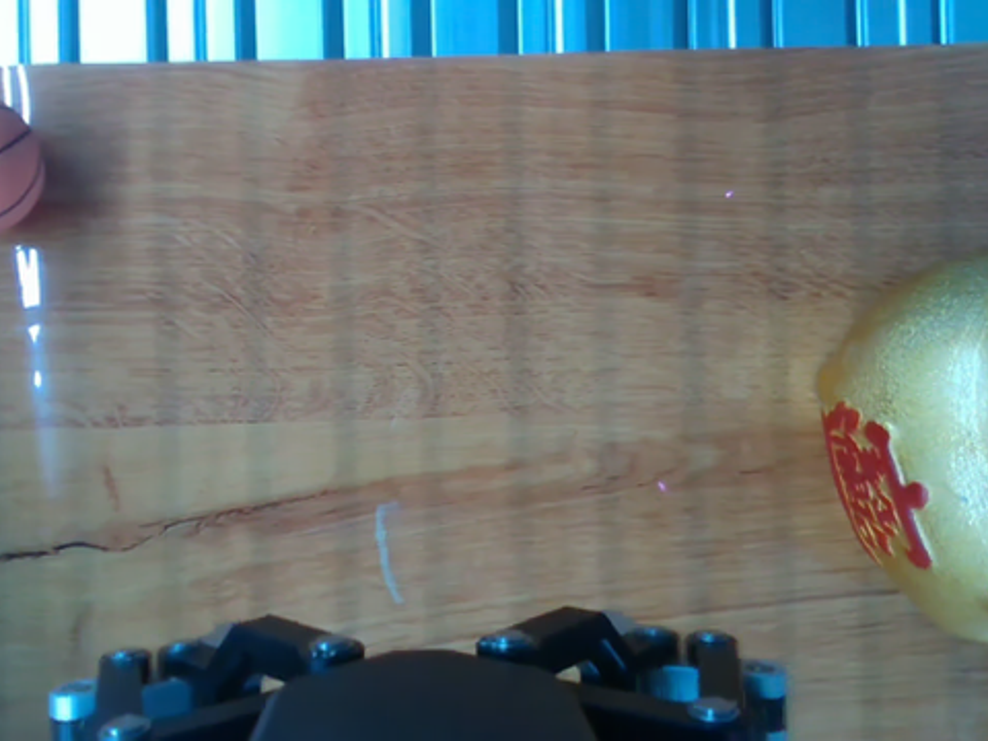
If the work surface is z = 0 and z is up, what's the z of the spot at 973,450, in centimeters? 10.8
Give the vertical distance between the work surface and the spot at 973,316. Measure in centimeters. 10.0
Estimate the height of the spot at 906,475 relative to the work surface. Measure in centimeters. 9.3
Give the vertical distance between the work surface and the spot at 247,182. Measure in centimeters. 0.0
